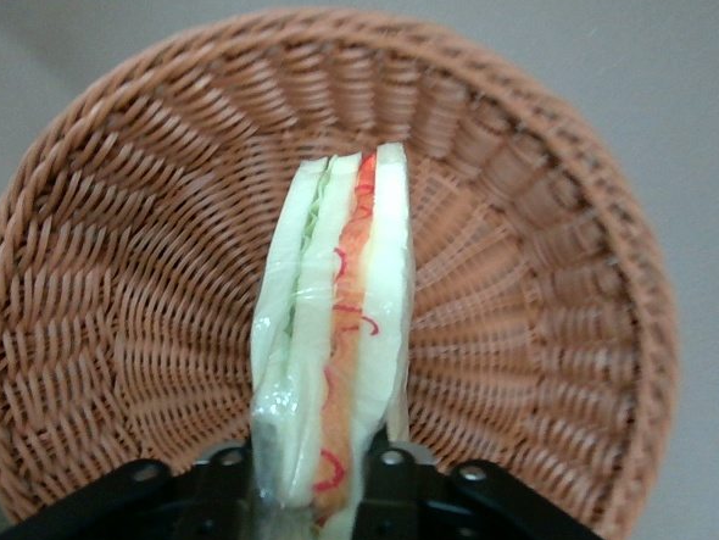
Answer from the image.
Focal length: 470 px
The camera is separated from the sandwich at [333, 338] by 14.3 centimetres.
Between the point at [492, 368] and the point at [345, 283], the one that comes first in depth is the point at [345, 283].
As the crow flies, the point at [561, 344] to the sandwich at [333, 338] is 13.0 centimetres.
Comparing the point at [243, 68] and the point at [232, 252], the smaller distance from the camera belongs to the point at [243, 68].
